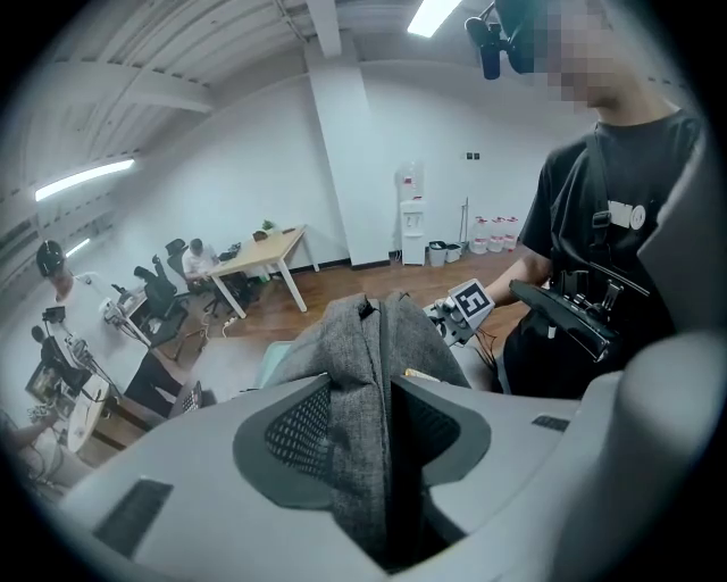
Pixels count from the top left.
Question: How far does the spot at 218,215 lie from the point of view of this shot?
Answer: About 2.01 metres

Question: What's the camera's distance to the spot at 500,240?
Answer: About 2.04 metres

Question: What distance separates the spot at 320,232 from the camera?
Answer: About 2.32 metres

